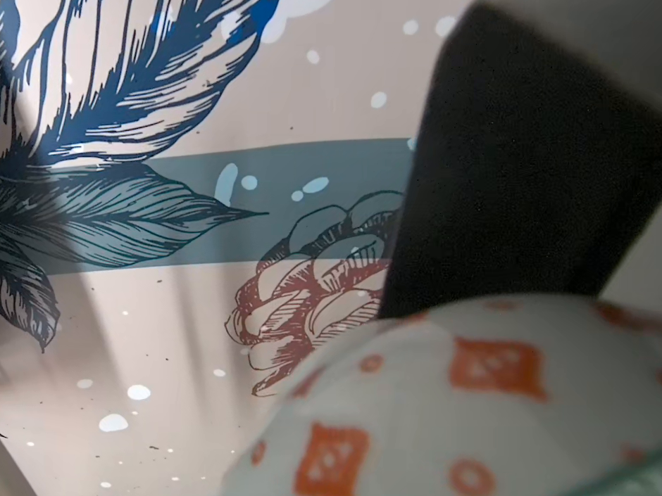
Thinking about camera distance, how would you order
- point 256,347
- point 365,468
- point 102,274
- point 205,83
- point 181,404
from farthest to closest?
1. point 181,404
2. point 256,347
3. point 102,274
4. point 205,83
5. point 365,468

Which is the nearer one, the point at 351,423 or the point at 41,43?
the point at 351,423

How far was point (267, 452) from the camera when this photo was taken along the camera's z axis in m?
0.070

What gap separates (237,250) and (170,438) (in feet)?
0.856

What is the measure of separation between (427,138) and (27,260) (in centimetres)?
30.8

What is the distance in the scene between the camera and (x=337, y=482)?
5.9 cm

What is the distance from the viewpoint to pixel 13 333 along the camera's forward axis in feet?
1.107

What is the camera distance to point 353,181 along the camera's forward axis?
31.0cm

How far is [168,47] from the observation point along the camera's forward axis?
9.32 inches

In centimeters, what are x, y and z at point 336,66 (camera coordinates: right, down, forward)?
(0.0, -8.8, 26.3)

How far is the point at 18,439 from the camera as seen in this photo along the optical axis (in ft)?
1.404

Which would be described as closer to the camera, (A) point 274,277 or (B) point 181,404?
(A) point 274,277

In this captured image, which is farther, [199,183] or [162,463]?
[162,463]

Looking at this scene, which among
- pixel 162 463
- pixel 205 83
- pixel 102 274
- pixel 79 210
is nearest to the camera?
pixel 205 83

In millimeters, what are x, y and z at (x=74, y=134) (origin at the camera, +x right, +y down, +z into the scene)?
(-147, -63, 252)

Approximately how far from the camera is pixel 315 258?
0.346m

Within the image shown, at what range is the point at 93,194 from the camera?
0.278 m

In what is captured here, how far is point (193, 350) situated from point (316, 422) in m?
0.348

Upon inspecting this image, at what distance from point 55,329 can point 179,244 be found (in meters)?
0.138

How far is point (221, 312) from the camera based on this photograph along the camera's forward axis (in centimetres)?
36.6

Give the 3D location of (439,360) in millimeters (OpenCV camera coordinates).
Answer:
(13, 14, 68)

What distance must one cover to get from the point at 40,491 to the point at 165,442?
19.4cm

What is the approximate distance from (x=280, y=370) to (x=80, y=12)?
307 mm
